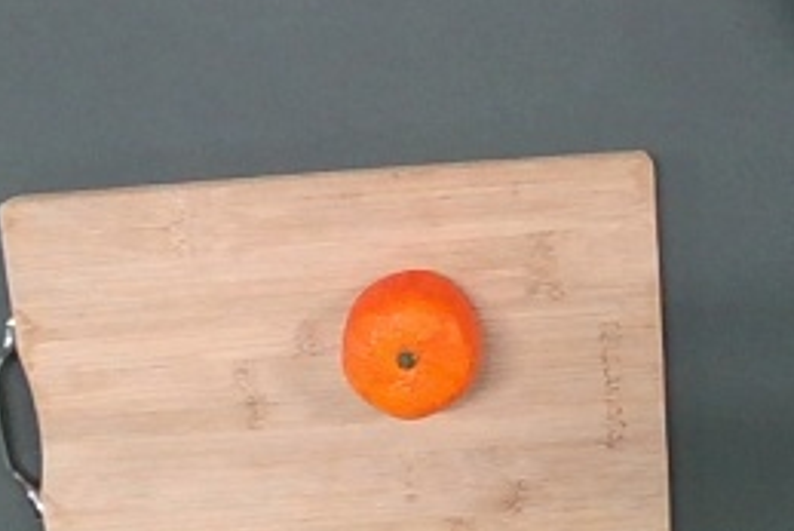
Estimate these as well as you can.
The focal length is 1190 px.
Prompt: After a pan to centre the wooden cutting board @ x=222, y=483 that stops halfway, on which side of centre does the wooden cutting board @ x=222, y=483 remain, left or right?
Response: left

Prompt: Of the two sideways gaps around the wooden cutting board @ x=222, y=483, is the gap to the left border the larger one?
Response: no

